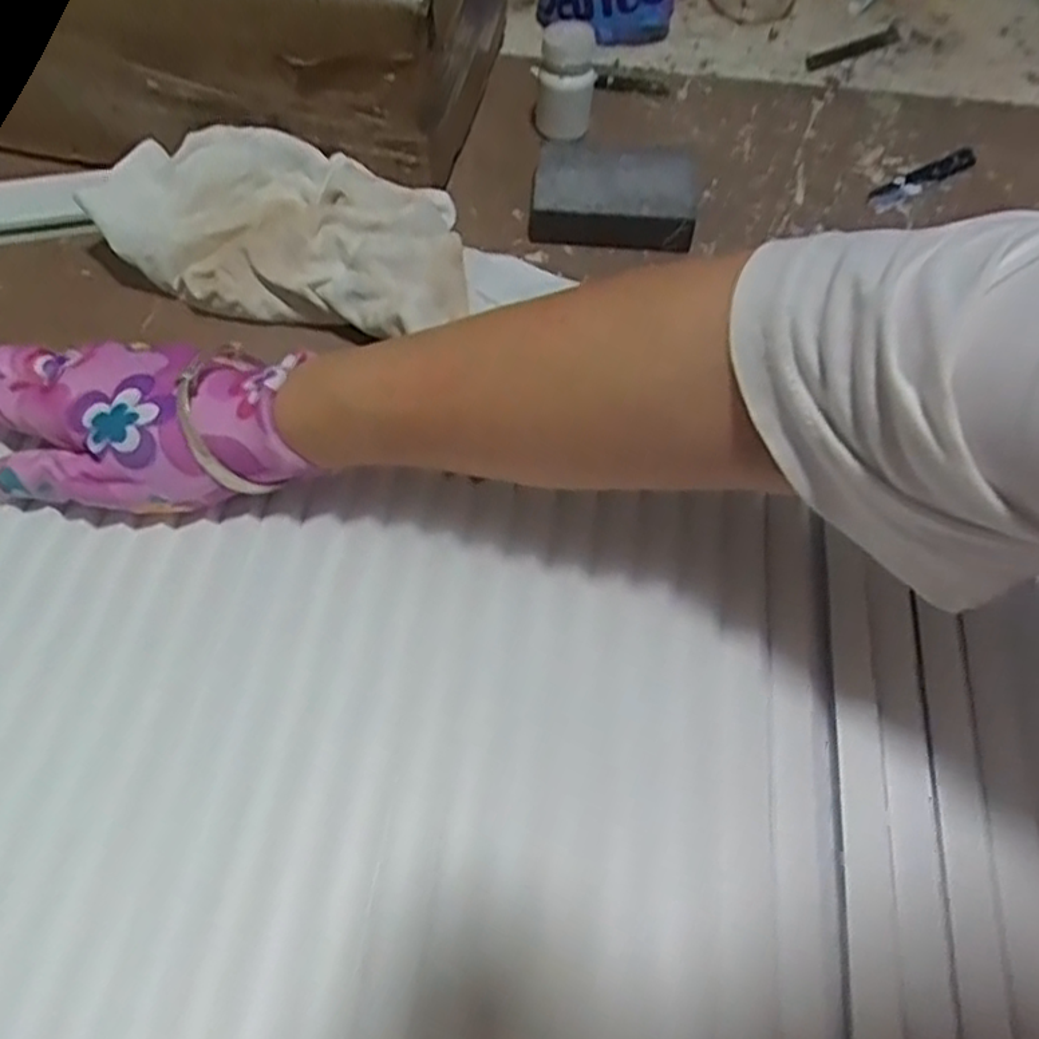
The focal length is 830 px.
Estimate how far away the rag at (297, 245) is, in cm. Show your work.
Edge pixels: (76, 200), (464, 255)
True size ~ 23.2 cm
Apparent size = sqrt((464 - 76)**2 + (255 - 200)**2) = 392 px
Depth = focal length * true size / apparent size = 830 * 23.2 / 392 = 49.1 cm
